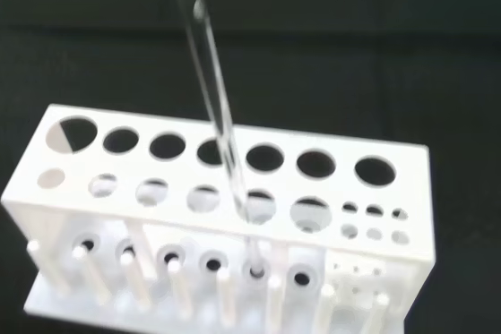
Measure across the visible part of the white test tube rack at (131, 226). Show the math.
Actual size ~ 22.6 cm
Opposite edges: (6, 208), (433, 255)
Size in the image = sqrt((433 - 6)**2 + (255 - 208)**2) = 430 px
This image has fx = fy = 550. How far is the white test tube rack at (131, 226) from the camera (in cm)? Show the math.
Distance from the camera = focal length * actual size / size in the image = 550 * 22.6 / 430 = 28.9 cm
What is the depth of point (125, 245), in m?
0.370
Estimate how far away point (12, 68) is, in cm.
49.7
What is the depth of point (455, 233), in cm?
36.7
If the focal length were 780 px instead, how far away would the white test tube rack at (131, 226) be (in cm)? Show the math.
Distance from the camera = focal length * actual size / size in the image = 780 * 22.6 / 430 = 41.0 cm
